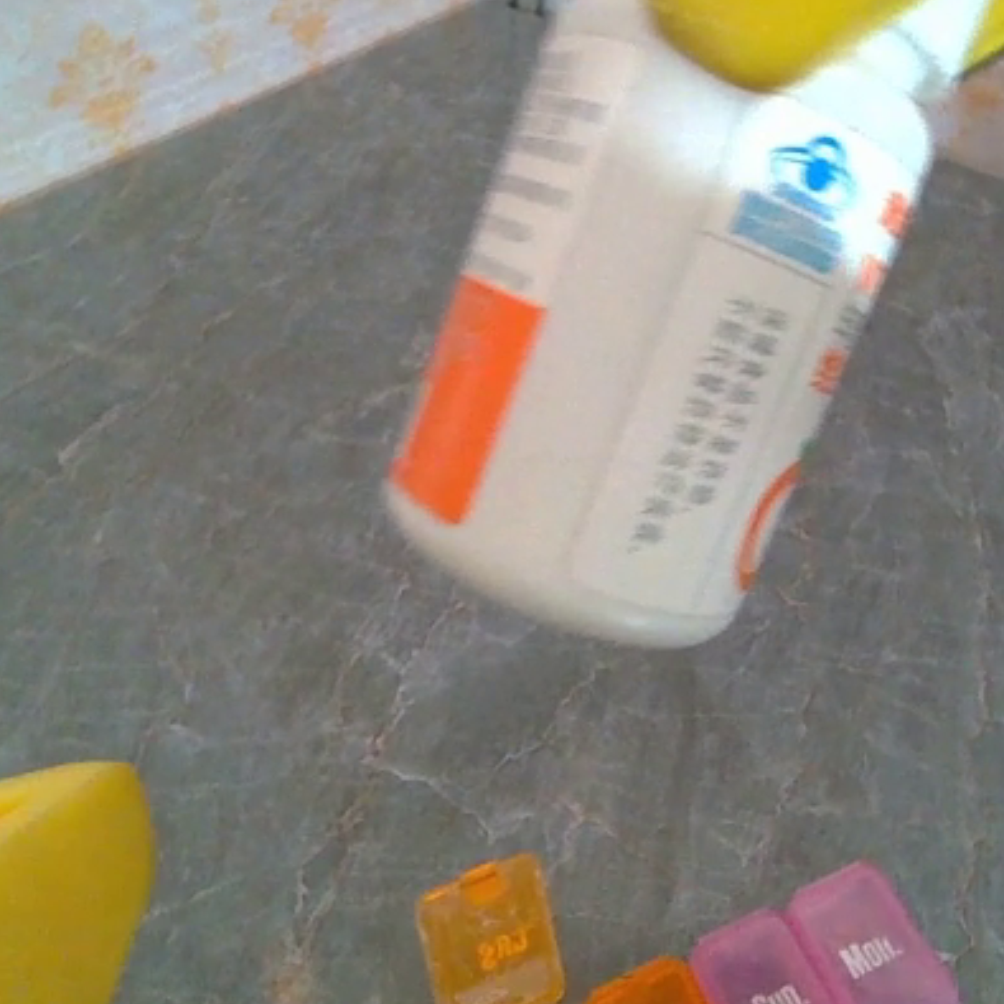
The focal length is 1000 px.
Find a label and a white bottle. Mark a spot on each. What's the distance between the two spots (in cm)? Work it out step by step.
Label: at (535, 202), depth ~ 10.1 cm
White bottle: at (687, 235), depth ~ 9.5 cm
Gap across the image ~ 1.6 cm
Depth gap = 10.1 - 9.5 = 0.6 cm
Total distance = sqrt(gap across the image**2 + depth gap**2) = sqrt(1.6**2 + 0.6**2) = 1.7 cm
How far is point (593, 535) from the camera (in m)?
0.100
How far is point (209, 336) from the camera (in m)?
0.415
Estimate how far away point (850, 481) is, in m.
0.394
